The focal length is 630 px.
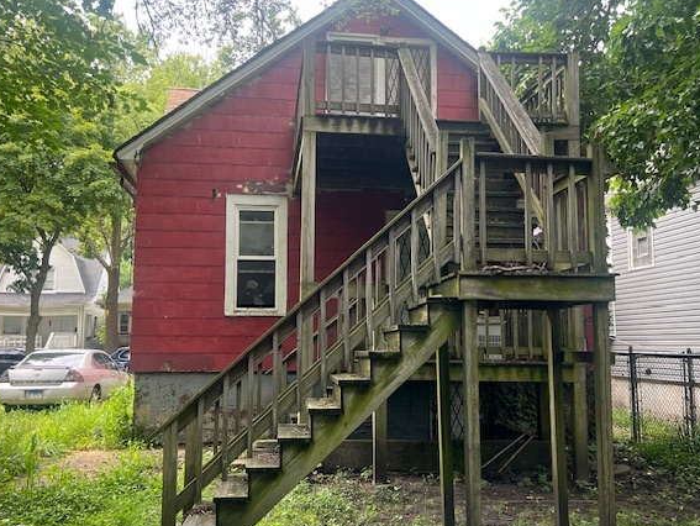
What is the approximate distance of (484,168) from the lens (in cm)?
494

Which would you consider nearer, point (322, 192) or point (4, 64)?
point (4, 64)

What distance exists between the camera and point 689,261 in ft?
40.8

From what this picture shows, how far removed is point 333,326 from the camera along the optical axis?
32.3 feet

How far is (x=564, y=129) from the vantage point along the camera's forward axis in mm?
7764

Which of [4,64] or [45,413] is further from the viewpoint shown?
[45,413]

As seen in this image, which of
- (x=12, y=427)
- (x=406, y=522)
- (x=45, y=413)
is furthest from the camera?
(x=45, y=413)

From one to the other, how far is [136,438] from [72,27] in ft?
20.2

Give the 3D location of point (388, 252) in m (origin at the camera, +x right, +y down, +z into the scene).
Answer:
(0.32, -0.09, 5.17)

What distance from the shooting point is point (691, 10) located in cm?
690

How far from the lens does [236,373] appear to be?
4942 millimetres

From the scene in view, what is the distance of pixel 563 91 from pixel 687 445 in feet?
17.3

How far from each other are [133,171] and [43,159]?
10.4 meters

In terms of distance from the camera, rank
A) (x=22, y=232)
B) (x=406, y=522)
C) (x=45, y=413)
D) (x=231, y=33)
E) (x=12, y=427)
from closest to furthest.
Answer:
(x=406, y=522) → (x=231, y=33) → (x=12, y=427) → (x=45, y=413) → (x=22, y=232)

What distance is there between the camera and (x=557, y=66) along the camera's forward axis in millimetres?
8080

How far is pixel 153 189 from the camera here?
33.3 feet

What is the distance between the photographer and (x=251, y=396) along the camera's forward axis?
4479mm

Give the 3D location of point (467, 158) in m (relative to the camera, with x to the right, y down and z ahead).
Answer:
(0.91, -0.81, 4.87)

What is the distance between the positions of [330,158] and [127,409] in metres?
5.25

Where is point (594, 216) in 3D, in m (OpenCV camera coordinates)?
(1.97, -0.37, 5.03)

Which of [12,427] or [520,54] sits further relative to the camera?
[12,427]

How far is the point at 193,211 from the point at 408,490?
5.51m

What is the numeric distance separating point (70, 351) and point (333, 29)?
962cm
